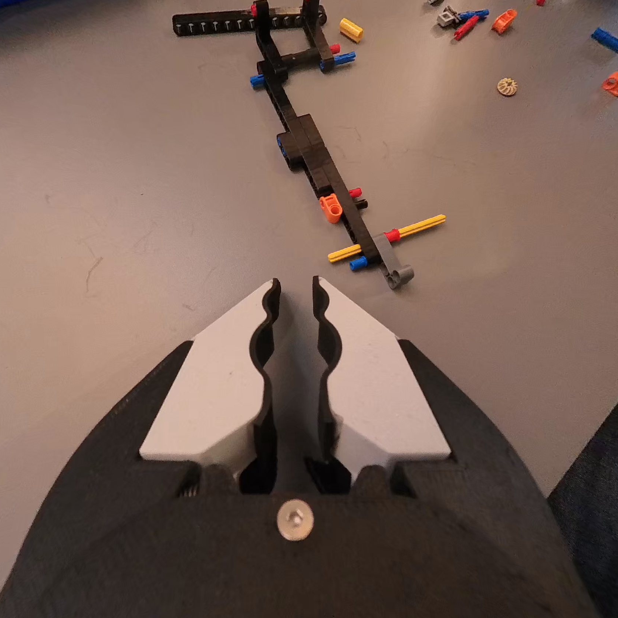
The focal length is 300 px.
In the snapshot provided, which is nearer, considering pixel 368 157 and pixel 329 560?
pixel 329 560

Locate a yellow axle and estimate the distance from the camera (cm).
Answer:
[422,225], 16.9 cm

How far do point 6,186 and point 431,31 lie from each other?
11.53 inches

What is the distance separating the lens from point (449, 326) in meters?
0.162

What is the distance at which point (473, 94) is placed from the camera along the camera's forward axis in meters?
0.208

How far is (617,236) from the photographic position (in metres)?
0.188

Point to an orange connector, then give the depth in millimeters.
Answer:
[331,208], 166 millimeters

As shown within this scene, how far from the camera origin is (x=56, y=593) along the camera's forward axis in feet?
0.131

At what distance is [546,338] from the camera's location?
16.6 cm

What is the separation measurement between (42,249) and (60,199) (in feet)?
0.100

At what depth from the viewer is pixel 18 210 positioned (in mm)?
155

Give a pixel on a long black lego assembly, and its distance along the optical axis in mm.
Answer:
[311, 142], 176 mm

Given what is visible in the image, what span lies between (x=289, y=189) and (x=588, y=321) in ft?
0.597

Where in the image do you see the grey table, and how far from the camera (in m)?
(96,188), 0.163 m

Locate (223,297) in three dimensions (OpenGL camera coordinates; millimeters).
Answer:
(-45, 6, -154)

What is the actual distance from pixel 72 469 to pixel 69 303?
0.390 feet

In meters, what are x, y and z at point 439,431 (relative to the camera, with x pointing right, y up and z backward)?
(0.029, -0.028, -0.068)

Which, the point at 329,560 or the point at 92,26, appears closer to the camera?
the point at 329,560

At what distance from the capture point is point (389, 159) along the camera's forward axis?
18.7 centimetres

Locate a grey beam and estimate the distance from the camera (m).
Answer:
(394,262), 0.160 m

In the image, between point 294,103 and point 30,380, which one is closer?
point 30,380

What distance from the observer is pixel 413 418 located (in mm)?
71
